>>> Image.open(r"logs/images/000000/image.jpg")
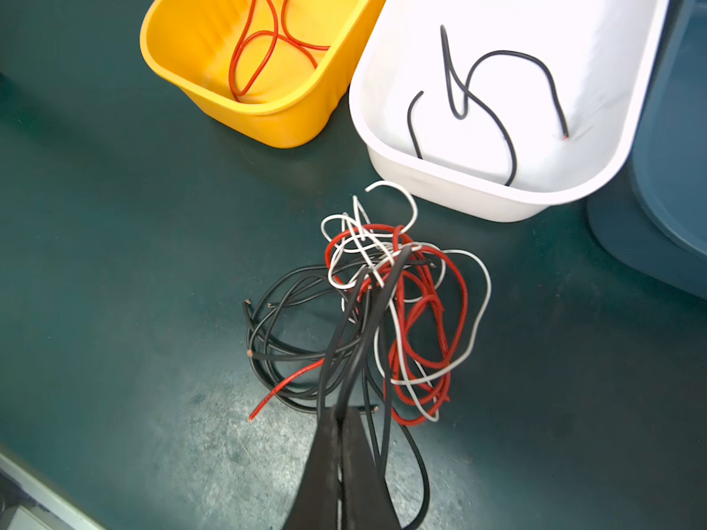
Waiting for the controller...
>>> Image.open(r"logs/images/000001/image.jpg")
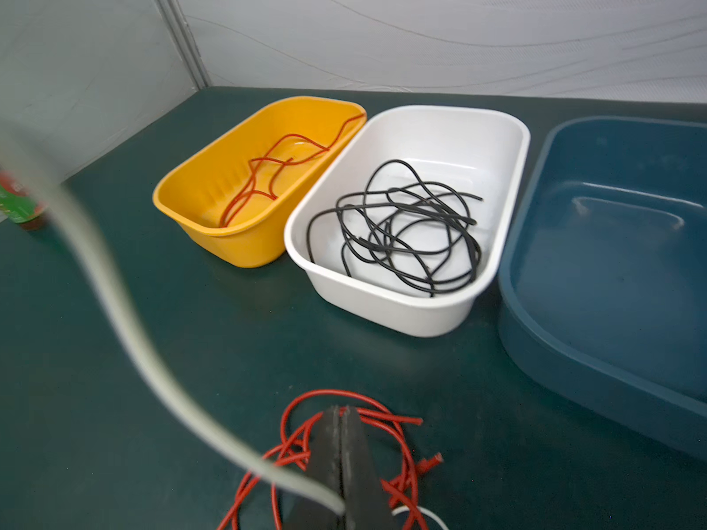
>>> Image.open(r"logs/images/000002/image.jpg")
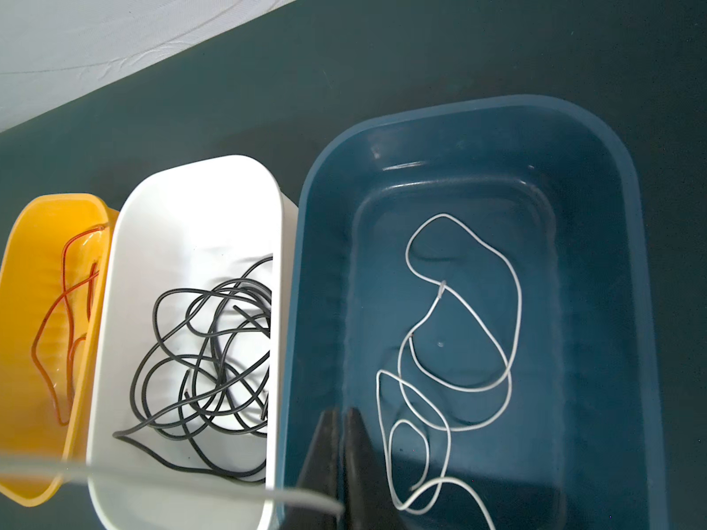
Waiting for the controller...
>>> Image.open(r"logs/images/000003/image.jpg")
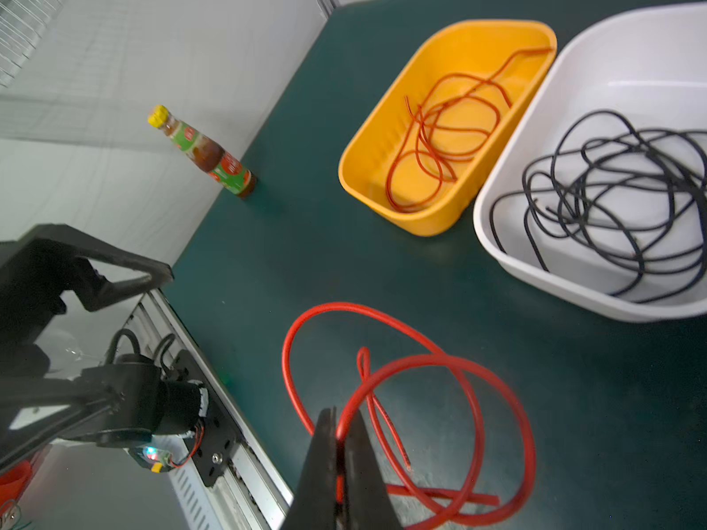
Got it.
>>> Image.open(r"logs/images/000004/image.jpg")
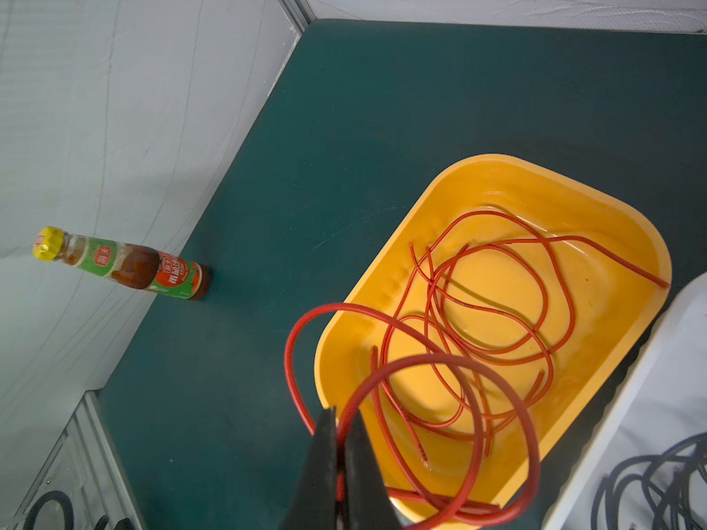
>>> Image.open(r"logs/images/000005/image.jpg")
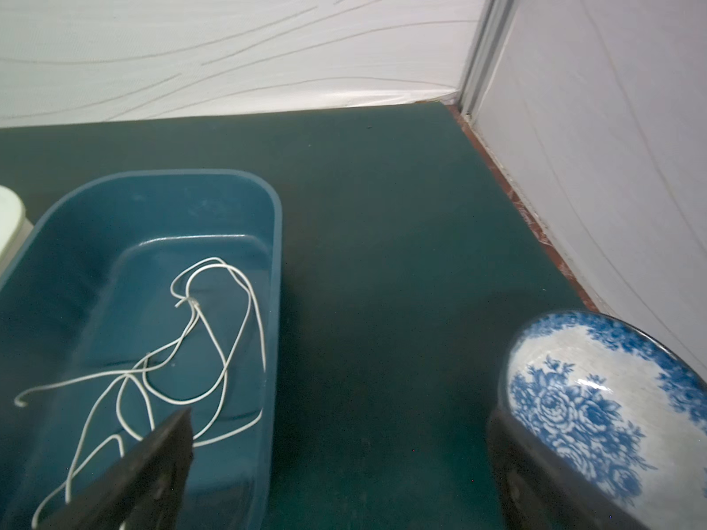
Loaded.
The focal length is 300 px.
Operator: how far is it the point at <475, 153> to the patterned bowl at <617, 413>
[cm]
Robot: The real-world distance between the point at <475, 153> and the patterned bowl at <617, 413> is approximately 28.1 centimetres.
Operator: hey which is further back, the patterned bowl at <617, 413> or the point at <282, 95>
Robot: Between the point at <282, 95> and the patterned bowl at <617, 413>, the one that lies farther from the camera is the point at <282, 95>.
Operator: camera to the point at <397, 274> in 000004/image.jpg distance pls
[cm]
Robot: The depth of the point at <397, 274> in 000004/image.jpg is 29.5 centimetres.
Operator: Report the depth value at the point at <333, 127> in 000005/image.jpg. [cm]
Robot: The distance from the camera to the point at <333, 127> in 000005/image.jpg is 38.8 centimetres.
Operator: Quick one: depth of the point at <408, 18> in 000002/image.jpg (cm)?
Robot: From the look of it, the point at <408, 18> in 000002/image.jpg is 25.0 centimetres from the camera.
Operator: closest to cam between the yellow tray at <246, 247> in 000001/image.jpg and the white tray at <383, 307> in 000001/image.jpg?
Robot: From the camera's viewpoint, the closer of the yellow tray at <246, 247> in 000001/image.jpg and the white tray at <383, 307> in 000001/image.jpg is the white tray.
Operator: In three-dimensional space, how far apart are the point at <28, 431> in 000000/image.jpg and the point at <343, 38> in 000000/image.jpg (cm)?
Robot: A straight line from the point at <28, 431> in 000000/image.jpg to the point at <343, 38> in 000000/image.jpg would be 37.4 centimetres long.
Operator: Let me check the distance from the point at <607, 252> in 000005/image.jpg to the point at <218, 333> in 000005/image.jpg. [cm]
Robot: The direct distance between the point at <607, 252> in 000005/image.jpg and the point at <218, 333> in 000005/image.jpg works out to 36.8 centimetres.
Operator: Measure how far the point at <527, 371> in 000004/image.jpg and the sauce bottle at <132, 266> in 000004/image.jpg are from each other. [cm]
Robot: Taking depth into account, the point at <527, 371> in 000004/image.jpg and the sauce bottle at <132, 266> in 000004/image.jpg are 42.8 centimetres apart.
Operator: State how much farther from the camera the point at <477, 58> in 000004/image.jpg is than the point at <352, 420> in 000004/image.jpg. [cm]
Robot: Relative to the camera, the point at <477, 58> in 000004/image.jpg is deeper than the point at <352, 420> in 000004/image.jpg by 26.4 centimetres.
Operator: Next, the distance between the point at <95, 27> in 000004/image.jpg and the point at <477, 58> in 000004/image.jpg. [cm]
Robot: The real-world distance between the point at <95, 27> in 000004/image.jpg and the point at <477, 58> in 000004/image.jpg is approximately 46.0 centimetres.
